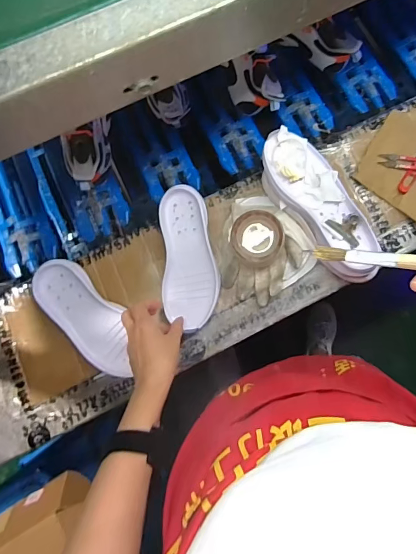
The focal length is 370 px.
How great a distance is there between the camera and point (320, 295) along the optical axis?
1.998 ft

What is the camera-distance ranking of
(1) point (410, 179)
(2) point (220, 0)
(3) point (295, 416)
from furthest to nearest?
1. (1) point (410, 179)
2. (3) point (295, 416)
3. (2) point (220, 0)

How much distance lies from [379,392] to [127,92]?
0.472 metres

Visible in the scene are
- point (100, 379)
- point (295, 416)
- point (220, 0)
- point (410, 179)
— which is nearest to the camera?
point (220, 0)

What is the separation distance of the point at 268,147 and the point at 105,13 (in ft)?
1.061

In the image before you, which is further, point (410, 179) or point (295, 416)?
point (410, 179)

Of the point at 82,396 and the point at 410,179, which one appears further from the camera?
the point at 82,396

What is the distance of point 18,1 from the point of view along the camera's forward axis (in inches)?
11.07

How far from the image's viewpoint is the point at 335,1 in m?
0.297

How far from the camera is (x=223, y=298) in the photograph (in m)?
0.625

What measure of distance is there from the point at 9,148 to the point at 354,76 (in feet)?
1.994

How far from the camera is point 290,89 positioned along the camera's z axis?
0.652 meters

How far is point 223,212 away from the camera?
626 millimetres

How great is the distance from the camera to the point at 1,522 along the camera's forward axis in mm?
860

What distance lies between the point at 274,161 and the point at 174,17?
0.311 metres

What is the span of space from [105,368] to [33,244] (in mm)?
265

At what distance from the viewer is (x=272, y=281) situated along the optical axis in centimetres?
59.2

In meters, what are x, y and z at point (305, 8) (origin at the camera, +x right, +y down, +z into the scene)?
(0.090, -0.251, 0.295)

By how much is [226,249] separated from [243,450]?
302 millimetres

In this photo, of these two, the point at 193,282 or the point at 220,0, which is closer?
the point at 220,0

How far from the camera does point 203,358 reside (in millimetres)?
633

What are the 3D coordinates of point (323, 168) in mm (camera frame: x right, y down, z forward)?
(184, -173, 547)

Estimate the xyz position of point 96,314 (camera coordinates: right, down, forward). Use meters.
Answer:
(-0.167, 0.047, 0.643)
